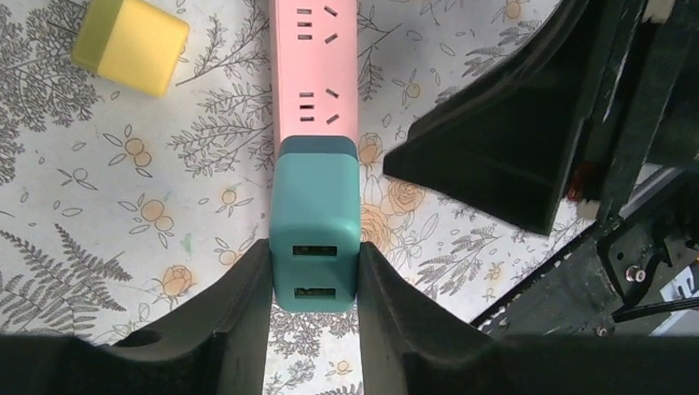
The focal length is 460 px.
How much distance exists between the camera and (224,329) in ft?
0.248

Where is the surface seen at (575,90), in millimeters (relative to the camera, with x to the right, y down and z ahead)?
(81, -38, 170)

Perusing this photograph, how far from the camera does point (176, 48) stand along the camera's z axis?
220 mm

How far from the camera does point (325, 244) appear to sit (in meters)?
0.131

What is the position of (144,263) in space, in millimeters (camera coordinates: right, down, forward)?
(-117, 37, 258)

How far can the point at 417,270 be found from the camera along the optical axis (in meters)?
0.322

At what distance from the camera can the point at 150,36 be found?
0.213 meters

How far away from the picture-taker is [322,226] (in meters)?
0.128

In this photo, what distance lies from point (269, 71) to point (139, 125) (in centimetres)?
7.8

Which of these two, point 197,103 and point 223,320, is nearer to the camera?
point 223,320

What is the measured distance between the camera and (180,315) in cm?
8.5

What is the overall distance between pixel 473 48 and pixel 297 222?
0.226 meters

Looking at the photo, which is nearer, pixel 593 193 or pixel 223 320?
pixel 223 320

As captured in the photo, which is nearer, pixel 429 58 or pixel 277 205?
pixel 277 205

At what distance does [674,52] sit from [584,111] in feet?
0.102

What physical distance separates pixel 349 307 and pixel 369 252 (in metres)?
0.025

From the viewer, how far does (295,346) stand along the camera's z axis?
30.1 centimetres
